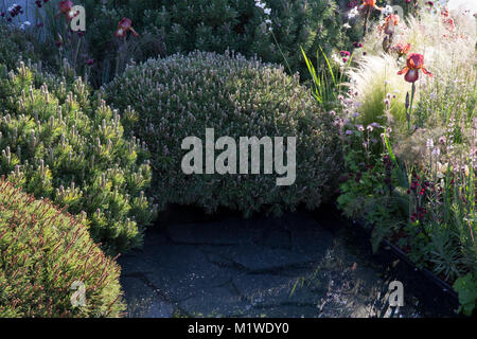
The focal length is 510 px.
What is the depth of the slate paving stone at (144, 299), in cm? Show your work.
Edges: (127, 308), (173, 309)
True span ~ 32.6 cm
Span in pixels = sqrt((173 - 127)**2 + (309 - 308)**2) = 46 px
Distance from the camera = focal length * true span / span in pixels = 510 * 32.6 / 46 = 361.4 cm
